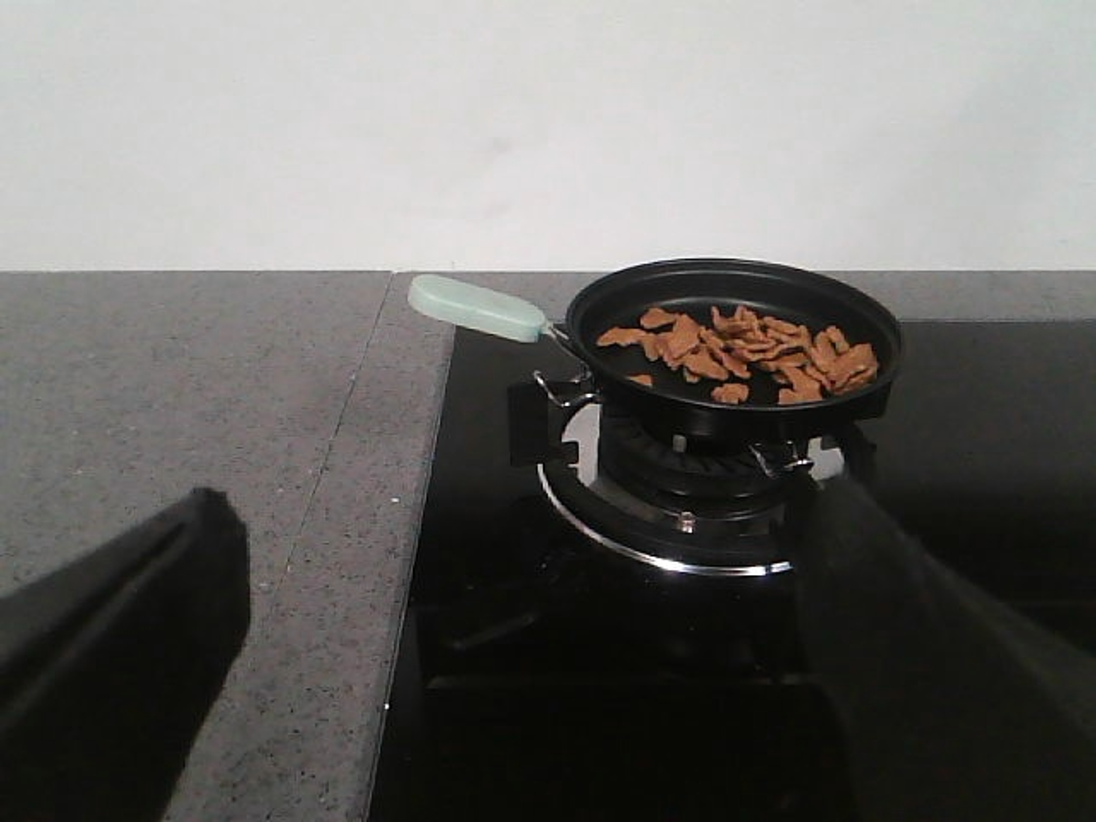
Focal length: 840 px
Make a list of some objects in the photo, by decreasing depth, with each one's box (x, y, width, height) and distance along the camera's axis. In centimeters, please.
1. brown food piece: [639, 307, 41, 24]; 47.2 cm
2. brown food piece: [596, 327, 50, 21]; 45.1 cm
3. brown food piece: [640, 334, 21, 27]; 44.4 cm
4. brown food piece: [711, 305, 39, 32]; 43.3 cm
5. brown food piece: [661, 315, 39, 46]; 42.9 cm
6. brown food piece: [714, 351, 36, 29]; 41.8 cm
7. brown food piece: [808, 332, 29, 40]; 41.8 cm
8. brown food piece: [683, 348, 47, 34]; 41.4 cm
9. brown food piece: [827, 342, 52, 48]; 41.4 cm
10. brown food piece: [781, 366, 41, 35]; 40.2 cm
11. brown food piece: [711, 382, 37, 22]; 39.6 cm
12. black gas stove: [370, 322, 726, 500]; 36.5 cm
13. black frying pan: [409, 259, 493, 190]; 36.0 cm

